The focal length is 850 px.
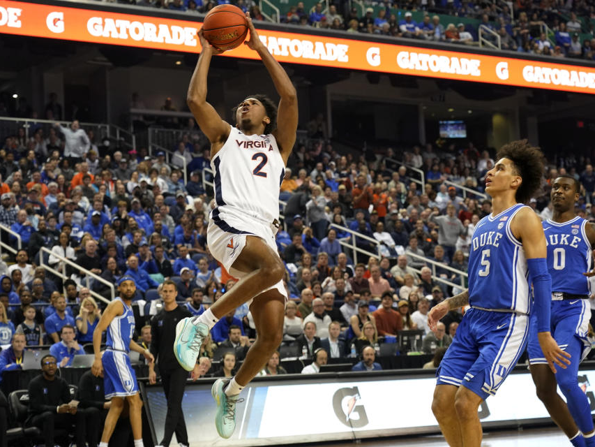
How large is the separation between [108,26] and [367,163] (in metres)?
8.78

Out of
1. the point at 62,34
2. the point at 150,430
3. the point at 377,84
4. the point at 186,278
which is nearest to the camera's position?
the point at 150,430

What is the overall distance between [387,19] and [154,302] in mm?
13839

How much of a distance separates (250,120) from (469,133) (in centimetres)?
2850

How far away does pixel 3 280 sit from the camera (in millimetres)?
13005

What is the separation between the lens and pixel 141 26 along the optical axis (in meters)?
19.2

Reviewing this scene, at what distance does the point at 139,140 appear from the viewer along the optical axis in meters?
22.7

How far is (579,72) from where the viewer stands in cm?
2560

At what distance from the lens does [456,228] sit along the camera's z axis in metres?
19.1

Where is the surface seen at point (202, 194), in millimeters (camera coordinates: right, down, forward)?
(-2051, -626, 18303)

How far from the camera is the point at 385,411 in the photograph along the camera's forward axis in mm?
11106

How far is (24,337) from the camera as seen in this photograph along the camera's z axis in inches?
446

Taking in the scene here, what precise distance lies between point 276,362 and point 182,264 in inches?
164

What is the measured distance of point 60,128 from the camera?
19563 mm

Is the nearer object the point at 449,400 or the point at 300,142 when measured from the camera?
the point at 449,400

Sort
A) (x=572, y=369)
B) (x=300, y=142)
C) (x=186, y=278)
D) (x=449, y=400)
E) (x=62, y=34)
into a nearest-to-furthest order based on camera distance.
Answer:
(x=449, y=400) < (x=572, y=369) < (x=186, y=278) < (x=62, y=34) < (x=300, y=142)

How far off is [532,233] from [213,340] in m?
8.22

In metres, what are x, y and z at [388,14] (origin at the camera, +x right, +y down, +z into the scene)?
(2.65, -6.05, 24.49)

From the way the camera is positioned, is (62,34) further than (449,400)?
Yes

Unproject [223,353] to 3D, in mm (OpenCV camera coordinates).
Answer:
(-1036, 1823, 11862)

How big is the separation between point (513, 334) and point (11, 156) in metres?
14.4

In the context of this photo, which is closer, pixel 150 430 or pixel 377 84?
pixel 150 430

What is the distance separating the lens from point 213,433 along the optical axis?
10.4 m
